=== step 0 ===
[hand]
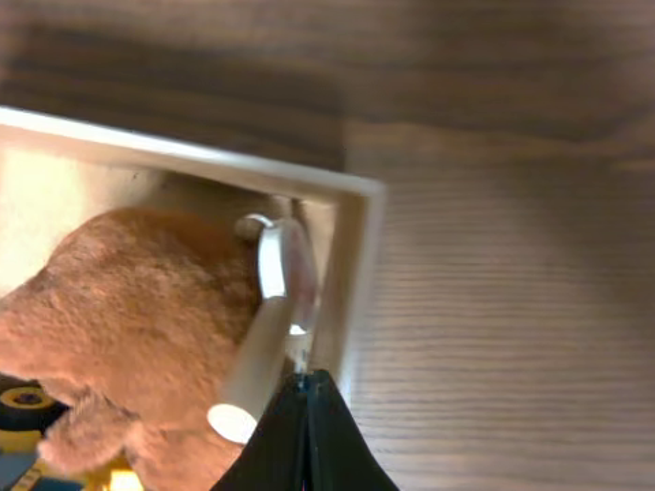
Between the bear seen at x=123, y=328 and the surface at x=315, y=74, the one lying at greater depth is the surface at x=315, y=74.
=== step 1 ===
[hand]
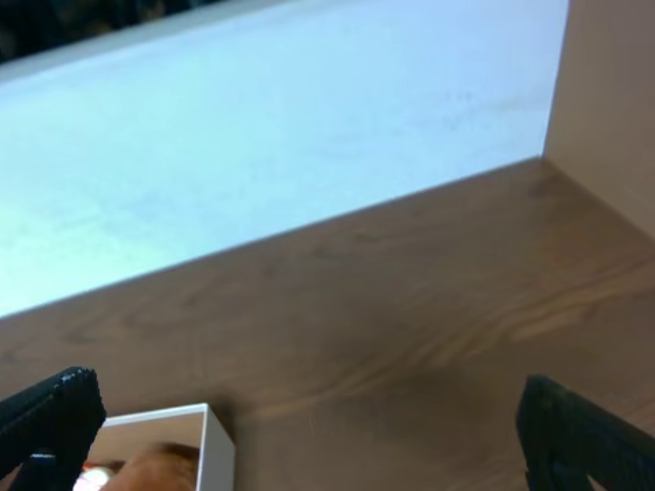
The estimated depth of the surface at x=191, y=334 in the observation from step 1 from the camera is 66.7cm.
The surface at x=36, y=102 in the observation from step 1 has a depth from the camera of 55.7cm.
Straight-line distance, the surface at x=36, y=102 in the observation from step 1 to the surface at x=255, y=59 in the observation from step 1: 29.7cm.
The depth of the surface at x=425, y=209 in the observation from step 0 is 22.6cm.
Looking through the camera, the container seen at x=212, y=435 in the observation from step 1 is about 44.7cm away.
